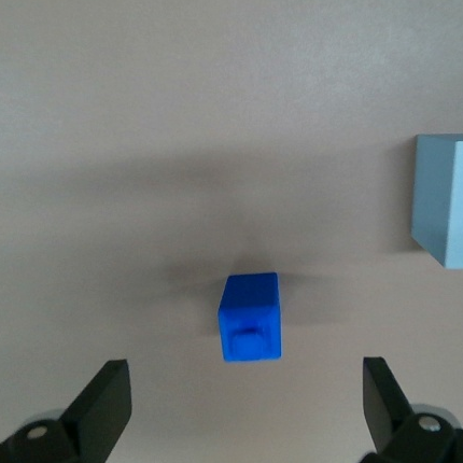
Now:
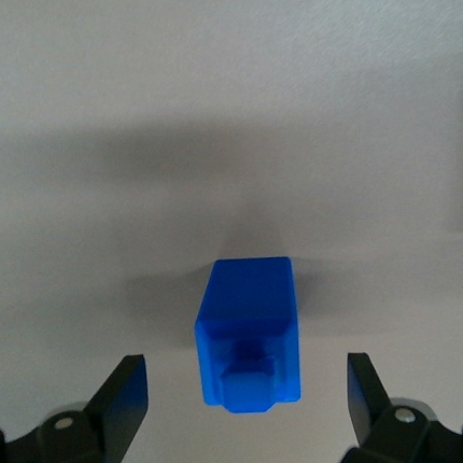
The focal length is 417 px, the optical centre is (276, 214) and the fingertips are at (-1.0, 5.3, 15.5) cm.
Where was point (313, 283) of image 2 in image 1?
[293, 288]
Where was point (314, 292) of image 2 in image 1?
[294, 294]
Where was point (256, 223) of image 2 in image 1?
[254, 250]
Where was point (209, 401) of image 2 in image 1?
[227, 358]
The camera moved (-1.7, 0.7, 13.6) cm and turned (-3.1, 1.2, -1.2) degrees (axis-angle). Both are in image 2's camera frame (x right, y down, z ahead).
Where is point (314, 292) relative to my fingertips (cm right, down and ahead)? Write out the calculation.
In image 1: (294, 294)
Lens distortion: small, but there's too little parallax to triangulate reliably
Estimated depth ≈ 25.3 cm
Right of the camera = (x - centre x) * depth / focal length = (314 - 276) * 25.3 / 417 = 2.3 cm
Down from the camera = (y - centre y) * depth / focal length = (292 - 214) * 25.3 / 417 = 4.7 cm
Offset = (right, down, depth) - fingertips = (2.3, 4.7, 25.3) - (-1.0, 5.3, 15.5) = (3.3, -0.6, 9.8) cm
Would the fingertips close on that exact spot? no
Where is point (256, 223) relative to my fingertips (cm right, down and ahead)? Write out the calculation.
In image 1: (254, 250)
Lens distortion: small, but there's too little parallax to triangulate reliably
Estimated depth ≈ 23.8 cm
Right of the camera = (x - centre x) * depth / focal length = (256 - 276) * 23.8 / 417 = -1.1 cm
Down from the camera = (y - centre y) * depth / focal length = (223 - 214) * 23.8 / 417 = 0.5 cm
Offset = (right, down, depth) - fingertips = (-1.1, 0.5, 23.8) - (-1.0, 5.3, 15.5) = (-0.1, -4.8, 8.3) cm
Would the fingertips close on that exact spot? no
